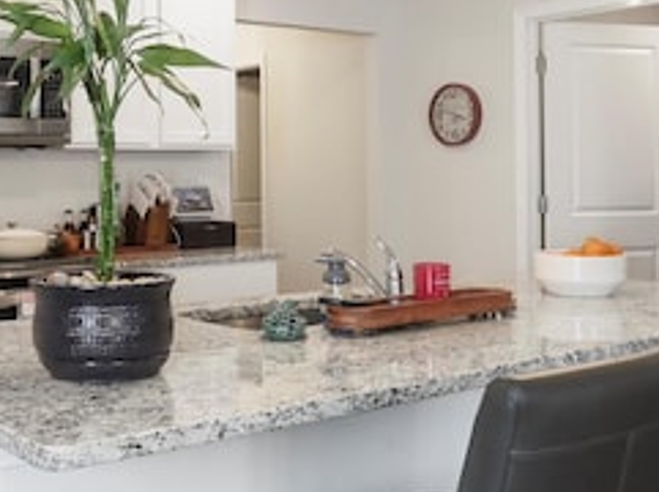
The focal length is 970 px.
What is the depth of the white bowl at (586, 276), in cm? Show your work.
Edge pixels: (534, 272), (626, 276)
Real size: about 24.2 cm
Size in pixels = sqrt((626 - 534)^2 + (276 - 272)^2) = 92 px
Distance = focal length * real size / size in pixels = 970 * 24.2 / 92 = 255.2 cm
